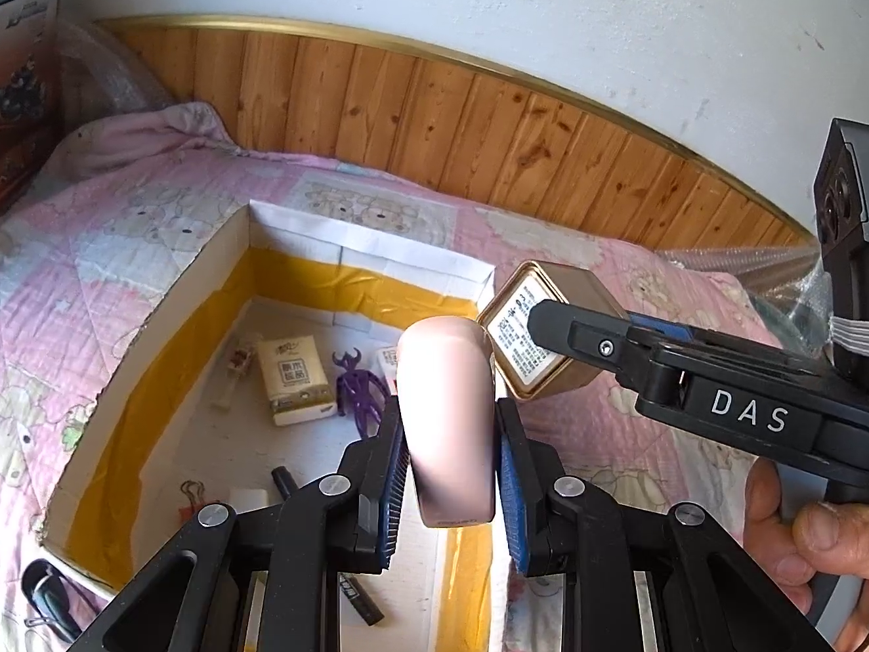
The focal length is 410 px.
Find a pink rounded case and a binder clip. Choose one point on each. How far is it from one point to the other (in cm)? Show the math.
Pink rounded case: at (447, 407), depth ≈ 9.1 cm
Binder clip: at (191, 492), depth ≈ 23.5 cm
Difference in the image plane ≈ 22.5 cm
Depth difference = 23.5 - 9.1 = 14.4 cm
Straight-line distance = sqrt(difference in the image plane^2 + depth difference^2) = sqrt(22.5^2 + 14.4^2) = 26.7 cm
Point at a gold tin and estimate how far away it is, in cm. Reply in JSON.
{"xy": [522, 339], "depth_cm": 16.6}
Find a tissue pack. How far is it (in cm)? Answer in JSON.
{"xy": [293, 377], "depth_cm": 31.1}
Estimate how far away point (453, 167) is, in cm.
64.5
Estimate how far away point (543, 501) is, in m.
0.075
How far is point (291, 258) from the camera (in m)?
0.342
